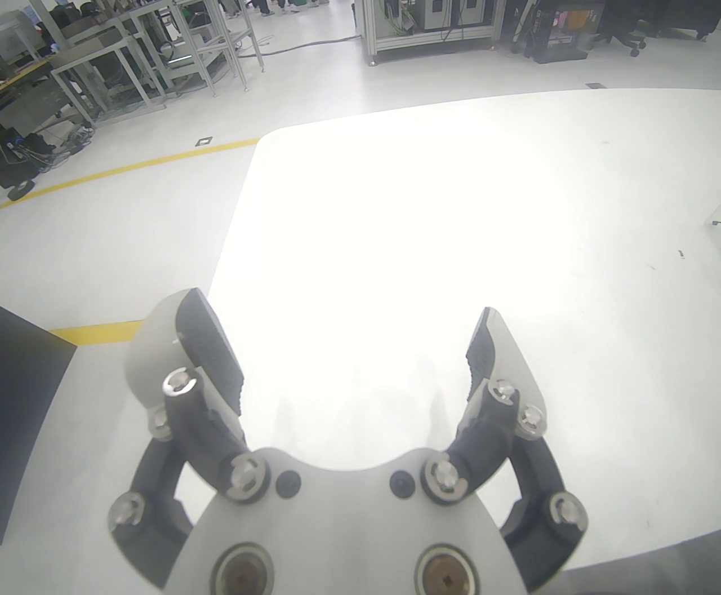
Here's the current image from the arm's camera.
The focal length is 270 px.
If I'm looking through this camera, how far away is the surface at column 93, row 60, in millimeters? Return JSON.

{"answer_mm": 2903}

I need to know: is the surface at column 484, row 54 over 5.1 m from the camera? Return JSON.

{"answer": false}

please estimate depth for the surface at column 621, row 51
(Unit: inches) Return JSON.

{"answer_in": 88.2}

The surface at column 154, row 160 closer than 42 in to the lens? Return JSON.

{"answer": false}

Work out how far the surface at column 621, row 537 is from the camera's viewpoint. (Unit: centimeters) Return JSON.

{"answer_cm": 13.7}

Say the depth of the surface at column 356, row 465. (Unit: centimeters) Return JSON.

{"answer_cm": 18.2}

